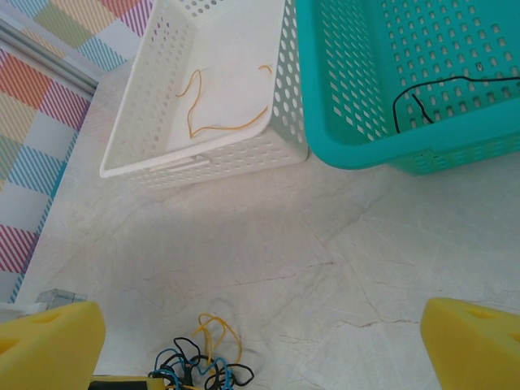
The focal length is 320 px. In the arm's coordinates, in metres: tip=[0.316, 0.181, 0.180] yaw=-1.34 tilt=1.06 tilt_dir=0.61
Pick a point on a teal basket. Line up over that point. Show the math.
Teal basket: at (367, 50)
Spot straight below the gripper: (398, 342)
Error right in the image: about 0.031 m (measured parallel to the ground, though from here the point appears left of the landing spot)
Error up in the image: about 0.241 m
Image right, in the arm's axes = (cos(yaw), sin(yaw)) = (cos(-1.34), sin(-1.34)) = (0.229, -0.973)
Image up, in the arm's axes = (-sin(yaw), cos(yaw)) = (0.973, 0.229)
Move = error right * image right + error up * image up = 0.031 * (0.229, -0.973) + 0.241 * (0.973, 0.229) = (0.242, 0.025) m
New position = tip + move = (0.316, 0.181) + (0.242, 0.025) = (0.558, 0.206) m
Length of the move = sqrt(0.242^2 + 0.025^2) = 0.243 m
Lined up already (within 0.02 m)? 0.243 >= 0.02, so no
